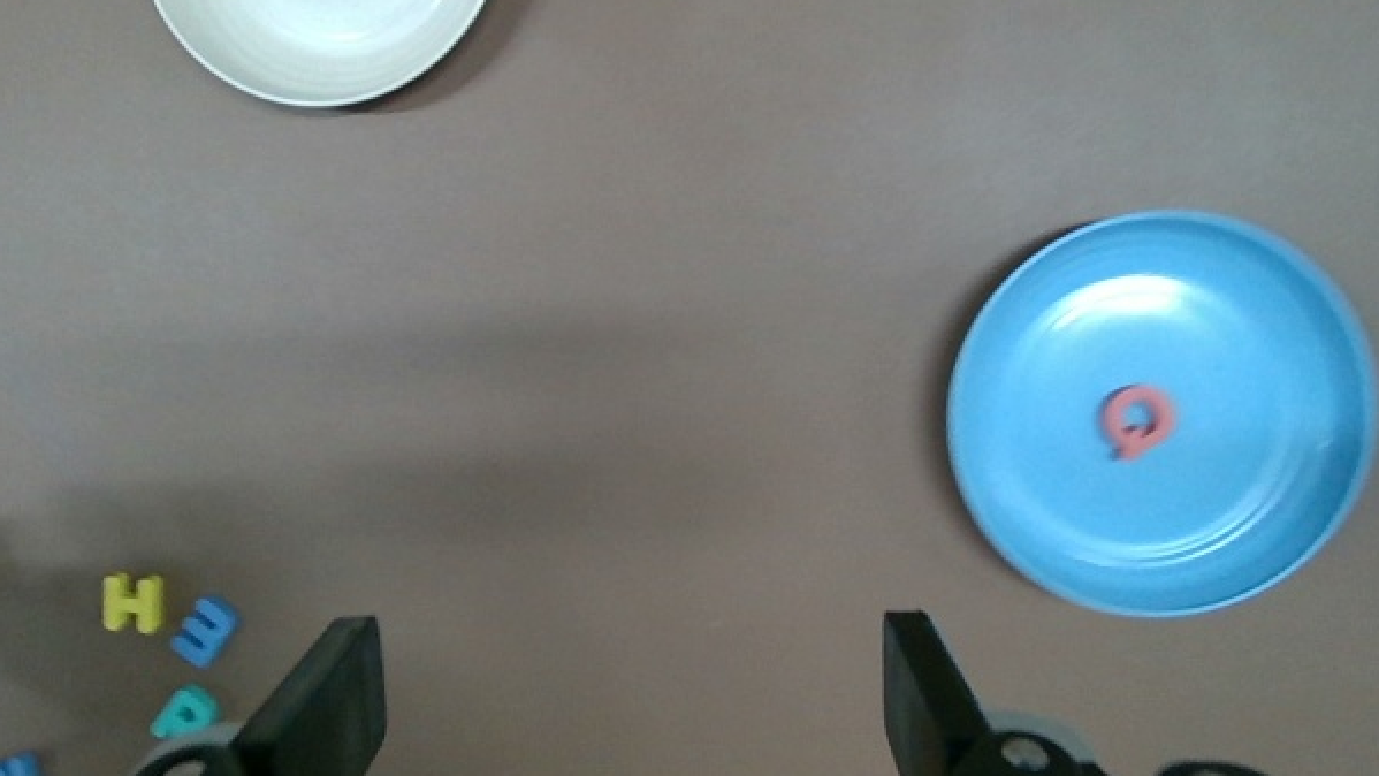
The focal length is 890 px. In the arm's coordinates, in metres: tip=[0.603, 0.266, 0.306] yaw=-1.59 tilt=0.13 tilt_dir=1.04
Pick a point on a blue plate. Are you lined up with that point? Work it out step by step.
Blue plate: at (1166, 392)
Spot straight below the gripper: (735, 388)
Gap right in the picture ~ 0.215 m
Gap up in the picture ~ -0.001 m
Picture right, in the arm's axes = (cos(yaw), sin(yaw)) = (cos(-1.59), sin(-1.59)) = (-0.019, -1.000)
Picture up, in the arm's axes = (-sin(yaw), cos(yaw)) = (1.000, -0.019)
Move = gap right * picture right + gap up * picture up = 0.215 * (-0.019, -1.000) + (-0.001) * (1.000, -0.019) = (-0.005, -0.215) m
Target = tip + move = (0.603, 0.266) + (-0.005, -0.215) = (0.598, 0.051) m
Distance to move = sqrt((-0.005)**2 + (-0.215)**2) = 0.215 m
Lined up (within 0.02 m)? 0.215 >= 0.02, so no
